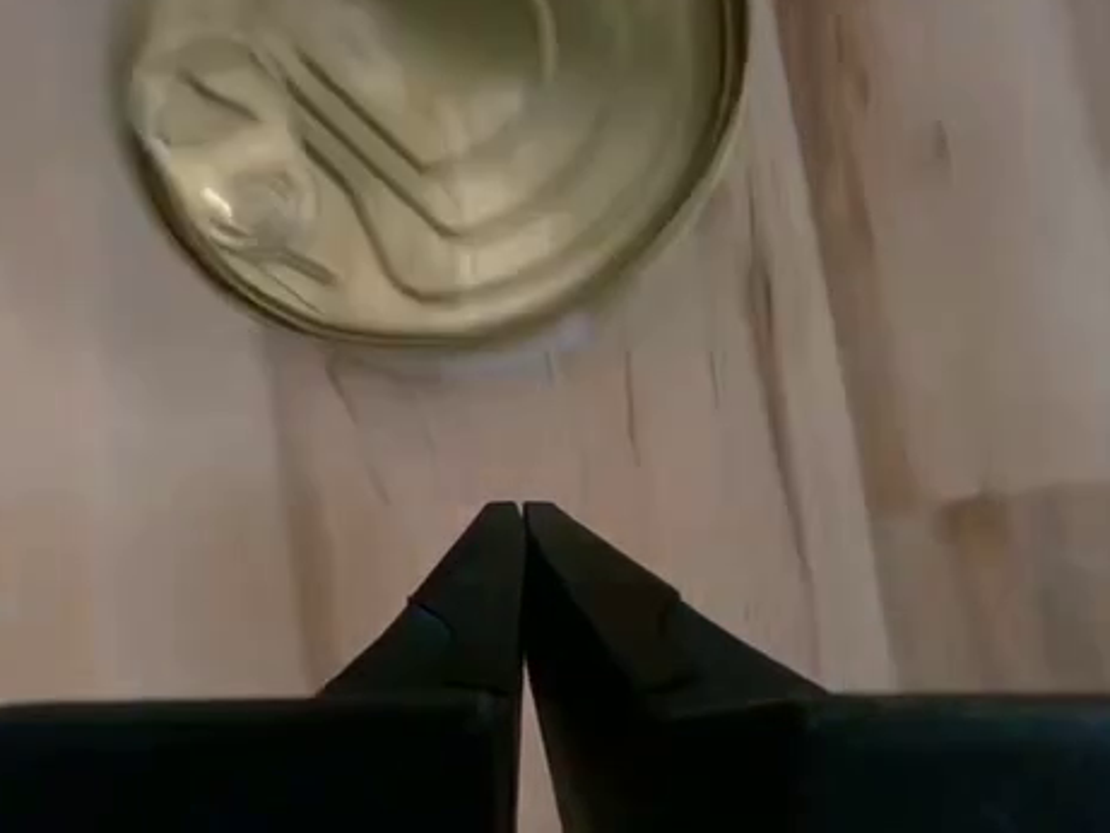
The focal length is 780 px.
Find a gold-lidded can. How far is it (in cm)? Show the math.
Position in the image: (432, 136)
Edges: (136, 156), (723, 156)
Size in the image = 723 - 136 = 587 px
Physical size ≈ 10.2 cm
Depth = focal length × physical size / size in the image = 780 × 10.2 / 587 = 13.6 cm
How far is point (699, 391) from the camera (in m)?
0.13
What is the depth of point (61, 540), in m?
0.14
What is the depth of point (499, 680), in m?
0.06
